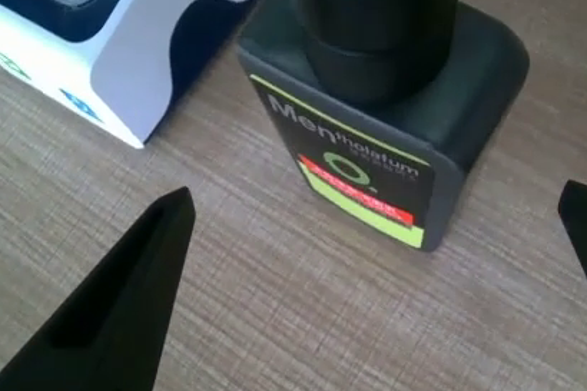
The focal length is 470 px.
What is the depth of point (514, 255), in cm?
18.7
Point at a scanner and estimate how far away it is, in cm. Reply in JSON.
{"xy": [83, 25], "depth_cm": 16.8}
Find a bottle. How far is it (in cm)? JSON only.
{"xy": [377, 96], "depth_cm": 9.2}
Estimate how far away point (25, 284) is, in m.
0.207
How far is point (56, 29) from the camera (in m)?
0.168
